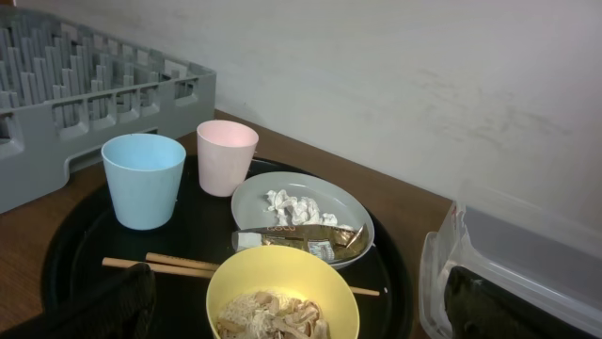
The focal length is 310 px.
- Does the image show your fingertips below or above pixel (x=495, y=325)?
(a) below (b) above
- b
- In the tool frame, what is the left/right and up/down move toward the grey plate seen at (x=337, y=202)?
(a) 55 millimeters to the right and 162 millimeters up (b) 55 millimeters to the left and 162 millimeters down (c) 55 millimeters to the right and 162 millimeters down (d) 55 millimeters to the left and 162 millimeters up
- c
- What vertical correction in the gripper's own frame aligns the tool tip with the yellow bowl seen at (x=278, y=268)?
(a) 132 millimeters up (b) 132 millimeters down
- b
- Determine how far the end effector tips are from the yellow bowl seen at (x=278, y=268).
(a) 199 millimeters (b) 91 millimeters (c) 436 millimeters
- a
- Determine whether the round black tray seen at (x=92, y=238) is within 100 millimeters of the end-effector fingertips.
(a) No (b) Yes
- a
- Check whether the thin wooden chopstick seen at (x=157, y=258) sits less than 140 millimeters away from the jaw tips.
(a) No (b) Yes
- a
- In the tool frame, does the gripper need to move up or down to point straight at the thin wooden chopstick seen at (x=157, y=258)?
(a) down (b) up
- a
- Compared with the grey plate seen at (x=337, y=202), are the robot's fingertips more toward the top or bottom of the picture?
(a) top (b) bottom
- b
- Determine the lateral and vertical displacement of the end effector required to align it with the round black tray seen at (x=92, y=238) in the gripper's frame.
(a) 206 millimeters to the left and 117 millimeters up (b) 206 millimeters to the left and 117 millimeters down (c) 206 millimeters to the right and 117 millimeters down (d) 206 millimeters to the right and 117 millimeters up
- b
